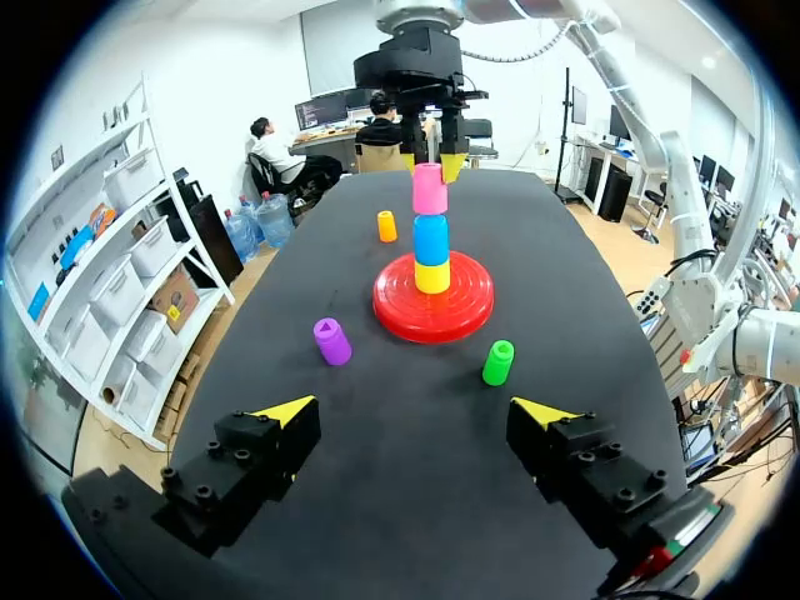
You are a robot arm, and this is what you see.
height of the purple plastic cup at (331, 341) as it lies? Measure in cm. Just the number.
4.9
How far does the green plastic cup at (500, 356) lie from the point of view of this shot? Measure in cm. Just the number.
24.1
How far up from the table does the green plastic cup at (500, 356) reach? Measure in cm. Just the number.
5.1
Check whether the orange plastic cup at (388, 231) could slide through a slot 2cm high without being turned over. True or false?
false
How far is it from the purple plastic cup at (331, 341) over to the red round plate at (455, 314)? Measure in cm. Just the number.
15.2
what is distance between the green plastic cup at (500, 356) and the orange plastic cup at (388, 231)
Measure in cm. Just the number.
33.3
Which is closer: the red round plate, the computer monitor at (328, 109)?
red round plate
